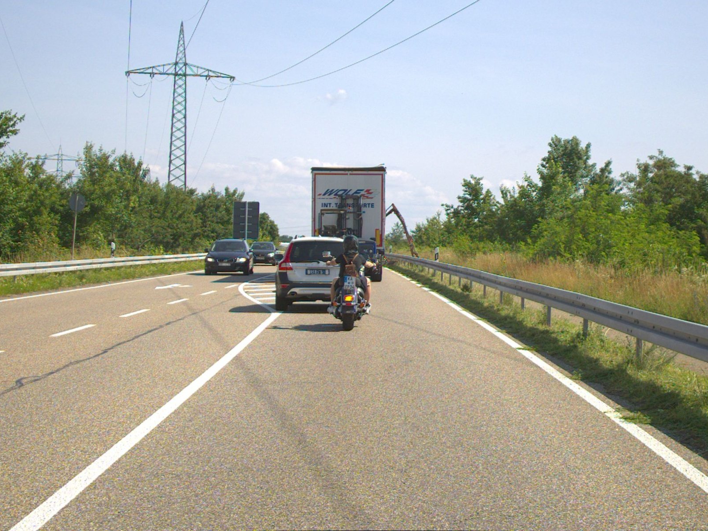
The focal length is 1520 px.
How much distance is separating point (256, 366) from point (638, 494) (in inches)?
364

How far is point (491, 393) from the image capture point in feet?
49.1

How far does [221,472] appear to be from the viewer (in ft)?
32.3

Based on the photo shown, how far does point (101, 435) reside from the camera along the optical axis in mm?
11489

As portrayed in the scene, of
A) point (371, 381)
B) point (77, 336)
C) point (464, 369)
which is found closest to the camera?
point (371, 381)

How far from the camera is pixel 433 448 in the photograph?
1099cm

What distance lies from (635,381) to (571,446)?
4.28 metres

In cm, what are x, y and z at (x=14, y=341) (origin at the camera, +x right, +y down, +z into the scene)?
(-481, 107, 2155)

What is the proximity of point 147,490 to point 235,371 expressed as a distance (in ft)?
26.3

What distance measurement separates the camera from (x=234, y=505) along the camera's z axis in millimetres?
8667

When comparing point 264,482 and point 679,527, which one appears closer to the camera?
point 679,527

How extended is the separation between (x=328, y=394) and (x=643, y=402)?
3.02 m

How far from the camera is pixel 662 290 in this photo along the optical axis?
106ft

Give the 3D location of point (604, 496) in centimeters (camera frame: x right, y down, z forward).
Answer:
(150, 137, 905)

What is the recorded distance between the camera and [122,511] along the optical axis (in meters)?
8.42

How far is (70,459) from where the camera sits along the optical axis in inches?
403

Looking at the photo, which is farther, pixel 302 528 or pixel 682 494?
pixel 682 494

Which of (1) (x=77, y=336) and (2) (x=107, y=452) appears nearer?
(2) (x=107, y=452)

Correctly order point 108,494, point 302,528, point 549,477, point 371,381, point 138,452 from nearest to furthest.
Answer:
point 302,528 → point 108,494 → point 549,477 → point 138,452 → point 371,381

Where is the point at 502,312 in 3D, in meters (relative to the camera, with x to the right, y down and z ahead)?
(2.97, 0.93, 30.25)

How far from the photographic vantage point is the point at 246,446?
36.3ft

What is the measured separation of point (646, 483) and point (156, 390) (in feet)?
21.7

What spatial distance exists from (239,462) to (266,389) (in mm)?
4869
